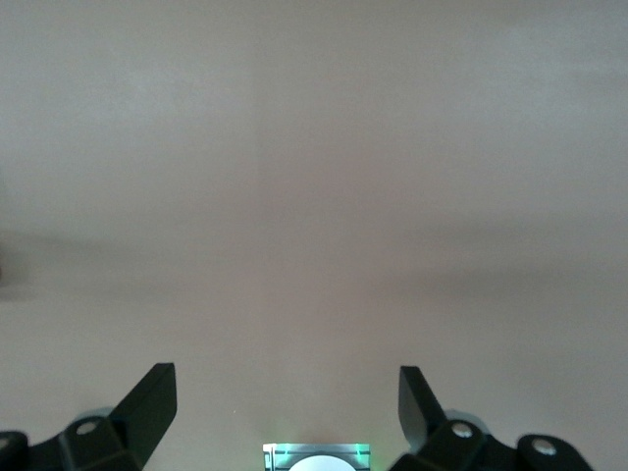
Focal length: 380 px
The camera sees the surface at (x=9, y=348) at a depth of 651 millimetres.
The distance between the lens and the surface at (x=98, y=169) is 572 millimetres.
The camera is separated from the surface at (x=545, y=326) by 619 millimetres.
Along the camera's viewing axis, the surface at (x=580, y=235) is 580 millimetres out.
